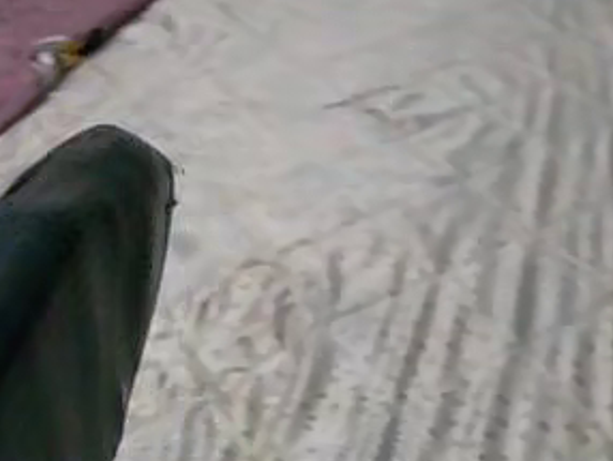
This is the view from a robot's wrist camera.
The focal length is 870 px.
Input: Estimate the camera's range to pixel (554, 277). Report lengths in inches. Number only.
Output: 26.1
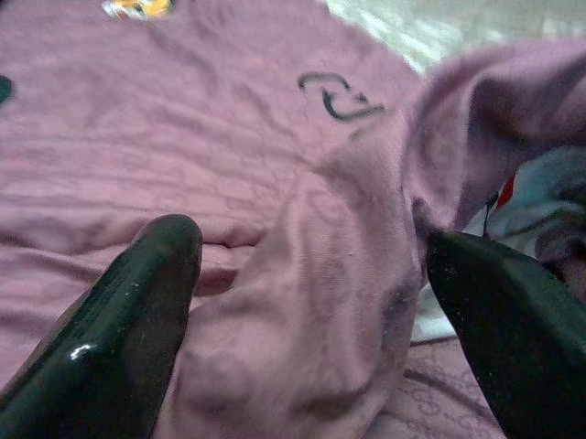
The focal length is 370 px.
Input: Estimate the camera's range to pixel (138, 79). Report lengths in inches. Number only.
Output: 12.3
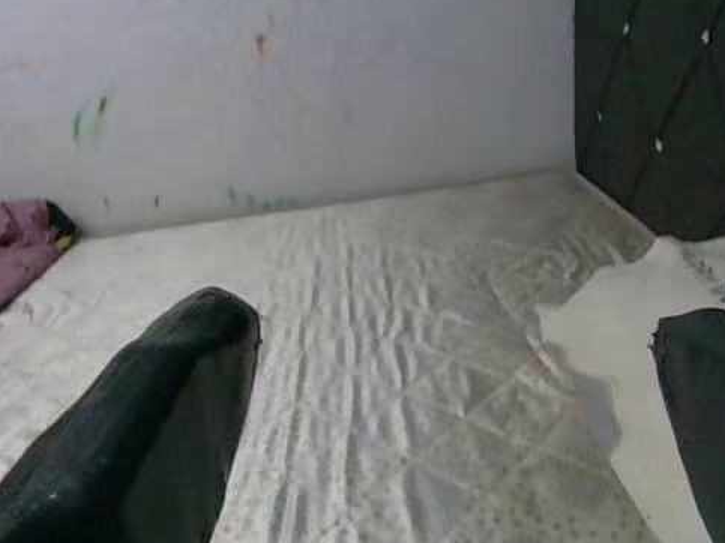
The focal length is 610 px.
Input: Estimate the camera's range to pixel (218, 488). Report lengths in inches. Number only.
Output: 3.5
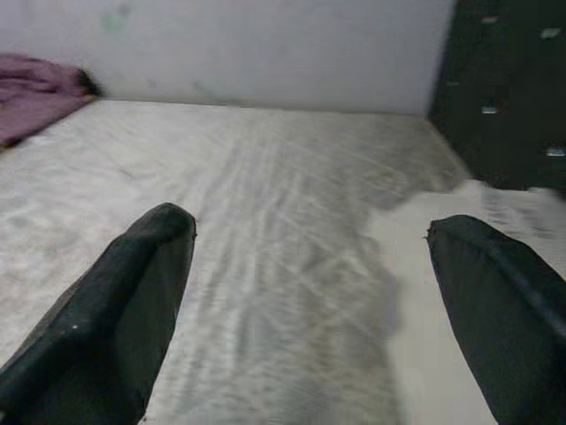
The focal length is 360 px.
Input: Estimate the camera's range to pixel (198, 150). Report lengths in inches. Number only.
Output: 41.2
